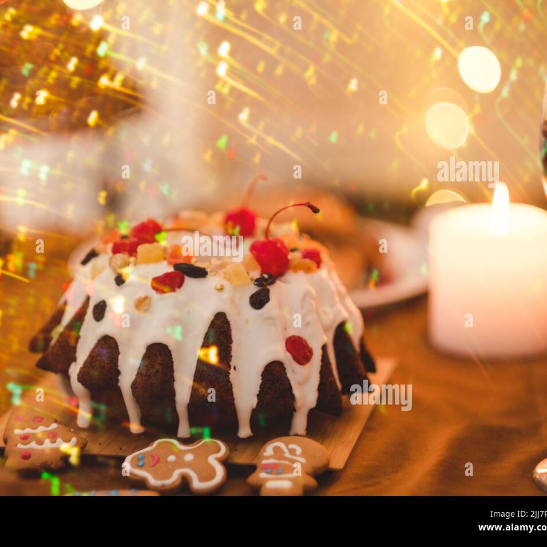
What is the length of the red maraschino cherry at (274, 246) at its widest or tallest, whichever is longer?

5.3 cm

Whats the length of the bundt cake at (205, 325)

20.2 cm

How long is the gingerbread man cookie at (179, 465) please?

5.9 cm

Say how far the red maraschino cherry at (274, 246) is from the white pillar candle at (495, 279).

19.7 cm

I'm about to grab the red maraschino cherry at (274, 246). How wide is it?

2.3 cm

